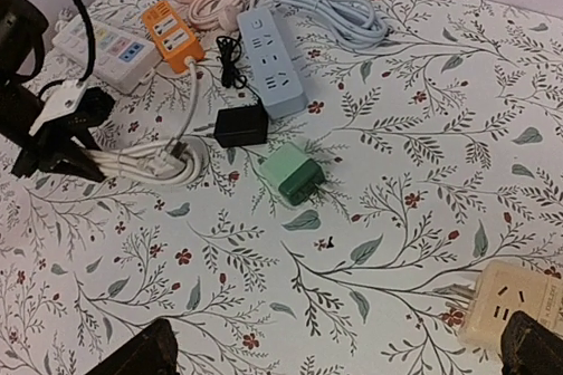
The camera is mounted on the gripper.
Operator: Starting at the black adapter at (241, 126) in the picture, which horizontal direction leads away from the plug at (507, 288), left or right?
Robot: Left
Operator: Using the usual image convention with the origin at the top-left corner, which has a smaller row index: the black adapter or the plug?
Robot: The black adapter
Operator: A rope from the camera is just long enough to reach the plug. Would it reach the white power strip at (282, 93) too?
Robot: No
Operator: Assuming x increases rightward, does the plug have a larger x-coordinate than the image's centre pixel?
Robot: Yes
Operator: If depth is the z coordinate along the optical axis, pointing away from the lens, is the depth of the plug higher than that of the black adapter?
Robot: No
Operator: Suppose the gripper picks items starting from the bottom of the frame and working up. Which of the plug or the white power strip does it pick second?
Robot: The white power strip
